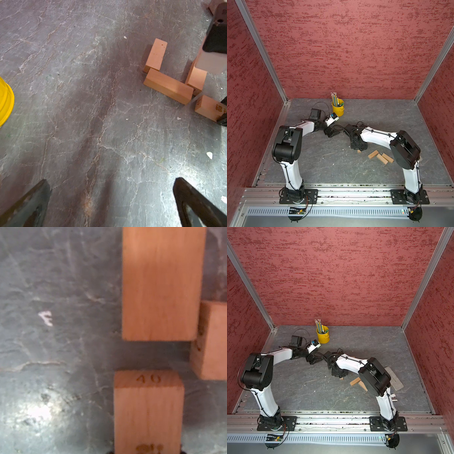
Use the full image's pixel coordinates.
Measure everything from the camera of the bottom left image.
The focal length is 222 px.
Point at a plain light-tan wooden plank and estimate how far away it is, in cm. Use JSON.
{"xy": [164, 249], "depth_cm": 6.7}
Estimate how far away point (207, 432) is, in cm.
10.3
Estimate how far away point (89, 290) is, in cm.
8.1
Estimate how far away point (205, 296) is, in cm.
8.6
